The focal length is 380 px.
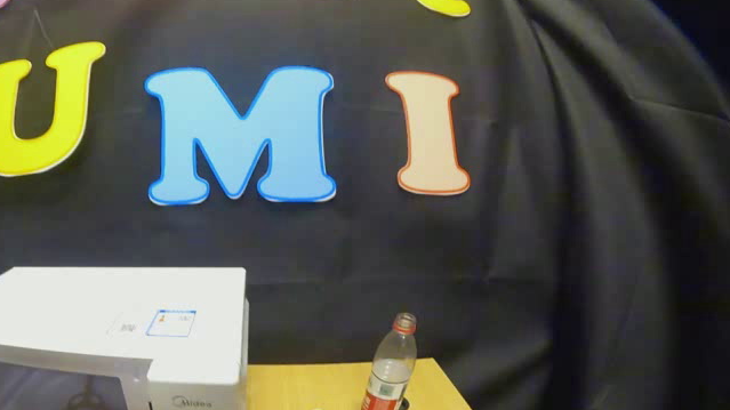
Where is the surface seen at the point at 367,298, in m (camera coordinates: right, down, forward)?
(0.009, 0.207, 0.712)

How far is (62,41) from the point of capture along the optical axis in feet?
1.549

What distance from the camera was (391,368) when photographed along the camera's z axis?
1.517 ft

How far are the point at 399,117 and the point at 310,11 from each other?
30.8cm

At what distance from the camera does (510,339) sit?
78.1 centimetres

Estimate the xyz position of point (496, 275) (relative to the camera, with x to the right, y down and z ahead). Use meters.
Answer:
(0.310, 0.158, 0.789)

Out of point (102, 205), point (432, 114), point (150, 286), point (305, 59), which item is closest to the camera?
point (150, 286)

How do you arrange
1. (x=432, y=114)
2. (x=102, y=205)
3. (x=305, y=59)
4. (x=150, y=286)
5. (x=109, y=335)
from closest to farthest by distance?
1. (x=109, y=335)
2. (x=150, y=286)
3. (x=102, y=205)
4. (x=305, y=59)
5. (x=432, y=114)

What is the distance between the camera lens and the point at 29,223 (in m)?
0.465

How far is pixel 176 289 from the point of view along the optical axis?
438mm

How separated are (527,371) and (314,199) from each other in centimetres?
68.7

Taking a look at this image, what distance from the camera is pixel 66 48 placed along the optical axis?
47.6 cm

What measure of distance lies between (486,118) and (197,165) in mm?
635

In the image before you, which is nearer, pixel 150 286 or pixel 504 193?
pixel 150 286

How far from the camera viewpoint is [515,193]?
2.643 ft

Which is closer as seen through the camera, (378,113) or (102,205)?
(102,205)

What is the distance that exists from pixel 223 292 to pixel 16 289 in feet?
1.093

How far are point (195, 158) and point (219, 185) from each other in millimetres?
73

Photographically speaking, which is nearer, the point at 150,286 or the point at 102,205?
the point at 150,286

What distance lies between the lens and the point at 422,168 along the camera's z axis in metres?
0.749

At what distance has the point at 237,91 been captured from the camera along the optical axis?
24.67 inches

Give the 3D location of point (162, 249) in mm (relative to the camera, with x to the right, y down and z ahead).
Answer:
(-362, 84, 582)

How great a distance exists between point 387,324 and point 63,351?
2.009 ft
